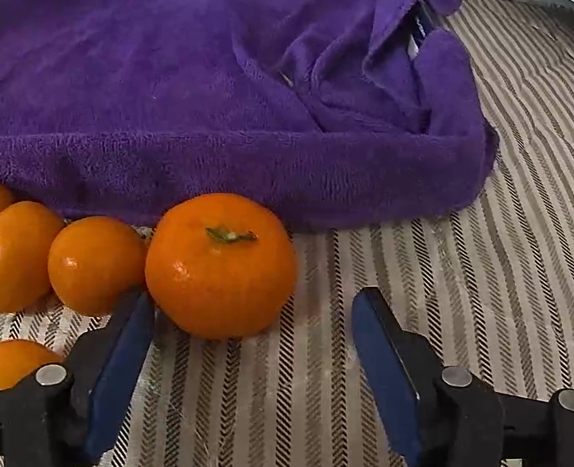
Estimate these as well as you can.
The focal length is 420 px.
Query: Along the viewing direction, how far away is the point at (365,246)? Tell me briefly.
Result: I'd say 14.4 cm.
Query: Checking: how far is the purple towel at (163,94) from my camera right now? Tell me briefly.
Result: Maybe 18.5 cm.
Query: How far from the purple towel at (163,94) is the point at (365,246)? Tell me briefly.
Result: About 11.9 cm, straight-line.
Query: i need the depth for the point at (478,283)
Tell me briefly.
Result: Depth: 13.3 cm.
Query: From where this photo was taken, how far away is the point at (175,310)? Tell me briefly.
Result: I'd say 10.6 cm.
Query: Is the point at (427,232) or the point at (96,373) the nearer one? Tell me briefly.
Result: Pretty sure it's the point at (96,373).
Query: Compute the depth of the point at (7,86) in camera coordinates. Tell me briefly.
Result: Close to 20.0 cm.
